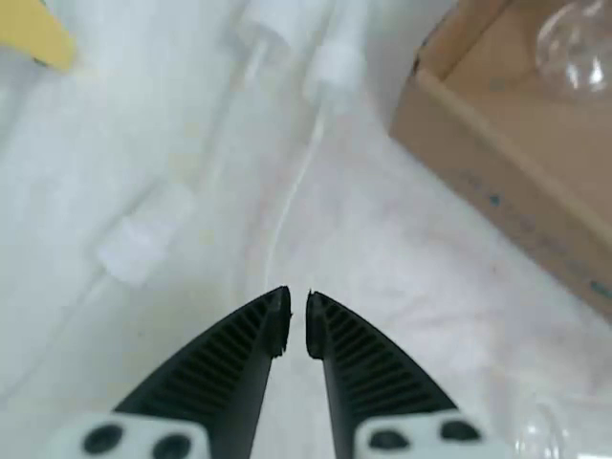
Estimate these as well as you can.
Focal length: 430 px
I'd like the distance from the camera to point 607,364. (Unit: m) Return JSON.

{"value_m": 0.176}

I'd like the distance from the camera to point 226,171. (Unit: m) Return JSON.

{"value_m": 0.197}

I'd like the distance from the camera to point 493,217. (Unit: m) Return JSON.

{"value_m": 0.178}

I'd like the distance from the camera to point 196,56. (Unit: m) Return JSON.

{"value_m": 0.206}

I'd like the distance from the camera to point 491,405. (Unit: m) Return JSON.

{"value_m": 0.178}

